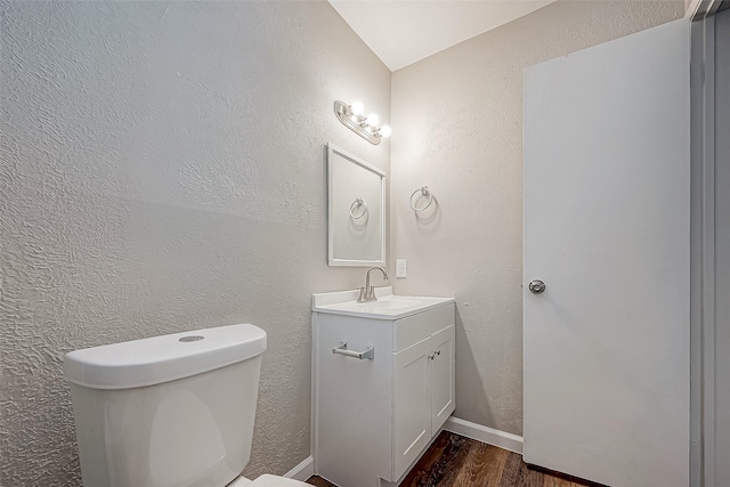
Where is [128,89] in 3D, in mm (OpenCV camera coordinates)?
(-669, -435, 894)

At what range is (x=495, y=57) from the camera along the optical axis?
70.2 inches

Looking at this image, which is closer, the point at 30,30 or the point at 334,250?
the point at 30,30

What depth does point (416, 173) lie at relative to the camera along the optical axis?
202 cm

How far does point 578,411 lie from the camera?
139cm

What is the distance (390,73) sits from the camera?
7.06 feet

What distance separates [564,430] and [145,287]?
1.76m

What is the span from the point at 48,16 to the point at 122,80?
0.17 m

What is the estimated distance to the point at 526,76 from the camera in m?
1.56

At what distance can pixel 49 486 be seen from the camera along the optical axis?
75 cm

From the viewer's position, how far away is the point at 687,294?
1227 millimetres

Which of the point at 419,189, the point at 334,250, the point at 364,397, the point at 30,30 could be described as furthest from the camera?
the point at 419,189

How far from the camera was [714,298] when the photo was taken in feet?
3.89

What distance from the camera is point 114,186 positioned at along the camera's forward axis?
0.86 metres

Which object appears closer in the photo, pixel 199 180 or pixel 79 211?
pixel 79 211

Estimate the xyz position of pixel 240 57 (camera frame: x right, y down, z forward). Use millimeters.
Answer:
(-476, -709, 1206)

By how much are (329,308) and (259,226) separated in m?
0.48

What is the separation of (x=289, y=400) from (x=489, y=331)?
1.10 m

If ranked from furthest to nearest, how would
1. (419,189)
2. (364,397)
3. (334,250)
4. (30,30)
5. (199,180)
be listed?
(419,189) → (334,250) → (364,397) → (199,180) → (30,30)

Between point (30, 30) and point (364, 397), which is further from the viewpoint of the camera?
point (364, 397)

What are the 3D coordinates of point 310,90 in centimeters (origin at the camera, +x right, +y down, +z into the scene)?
(-26, -73, 150)

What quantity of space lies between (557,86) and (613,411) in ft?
4.78

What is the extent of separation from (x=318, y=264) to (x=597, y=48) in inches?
62.6
